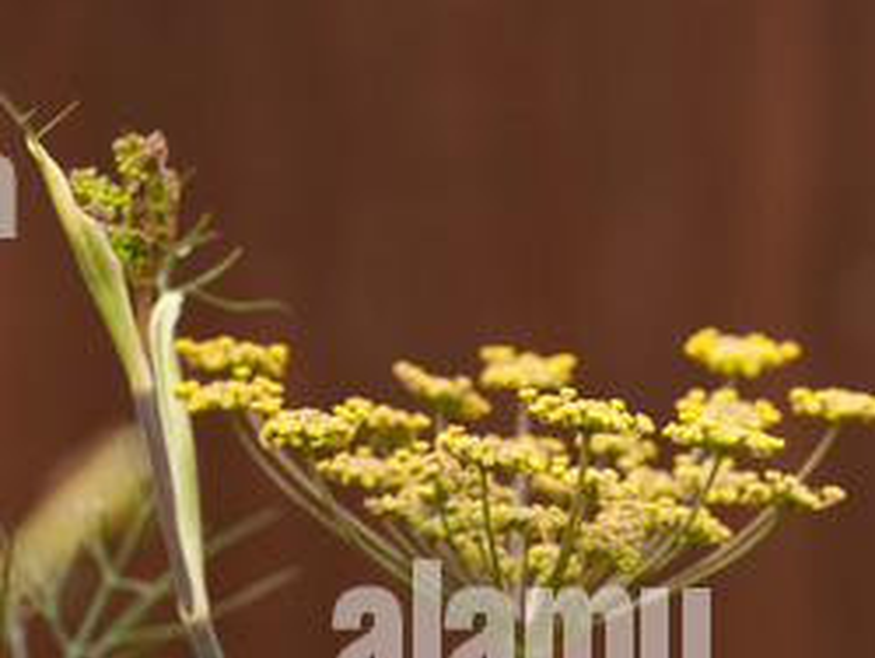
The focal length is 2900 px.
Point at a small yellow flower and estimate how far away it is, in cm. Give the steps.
Position in the image: (740, 351)
Opposite edges: (684, 348), (796, 355)
Size in pixels = √((796 − 684)² + (355 − 348)²) = 112 px
True size ≈ 1.0 cm
Distance from the camera = focal length × true size ÷ size in pixels = 2900 × 1.0 ÷ 112 = 25.9 cm
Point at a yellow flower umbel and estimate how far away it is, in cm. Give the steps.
Position in the image: (537, 463)
Opposite edges: (187, 400), (838, 491)
Size in pixels = √((838 − 187)² + (491 − 400)²) = 657 px
True size ≈ 5.7 cm
Distance from the camera = focal length × true size ÷ size in pixels = 2900 × 5.7 ÷ 657 = 25.2 cm
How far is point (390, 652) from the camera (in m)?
0.277
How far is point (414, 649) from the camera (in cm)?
27.6
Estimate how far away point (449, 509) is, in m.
0.248
